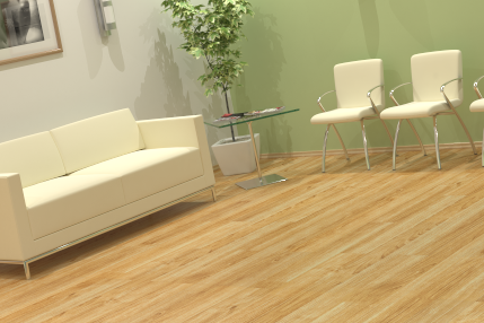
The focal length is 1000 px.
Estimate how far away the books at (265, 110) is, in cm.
885.5
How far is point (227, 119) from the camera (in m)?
8.89
